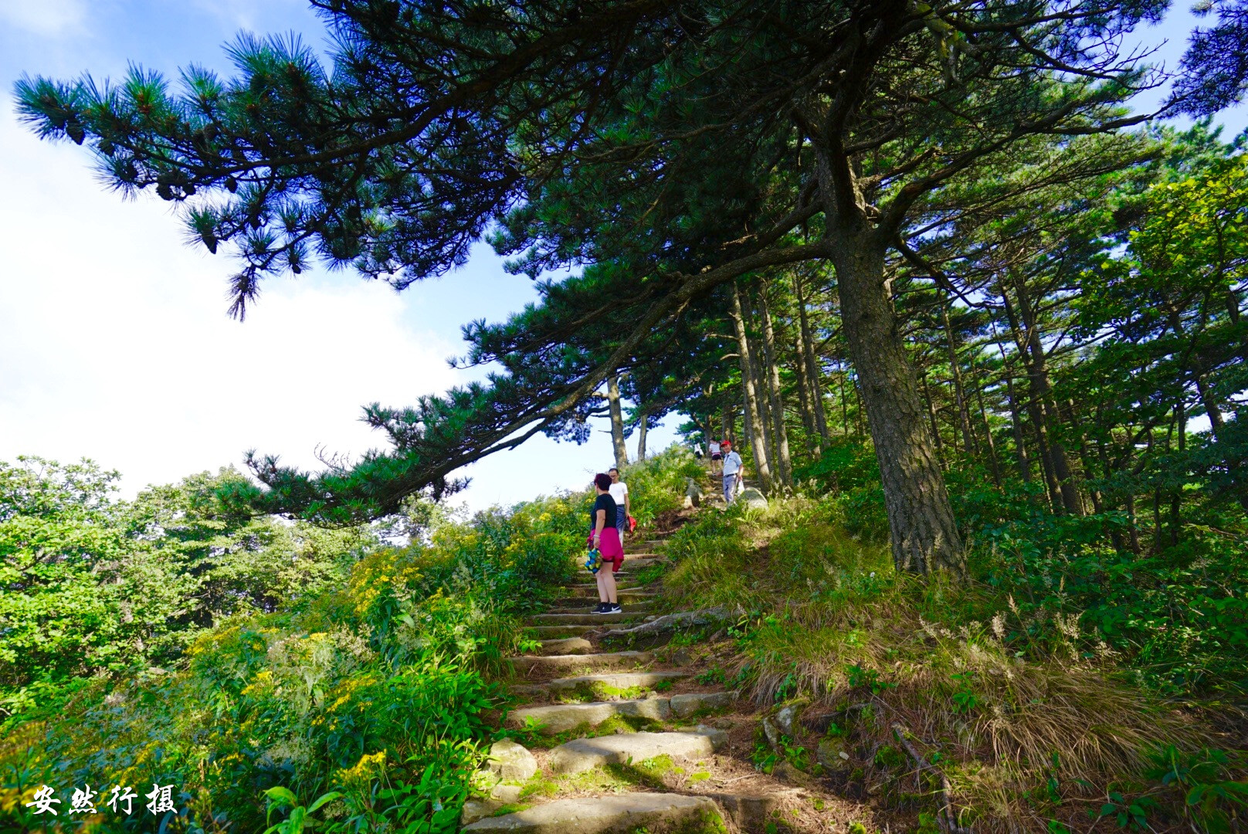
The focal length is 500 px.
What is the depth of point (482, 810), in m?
2.941
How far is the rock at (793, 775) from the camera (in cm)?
325.1
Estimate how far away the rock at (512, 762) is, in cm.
339.3
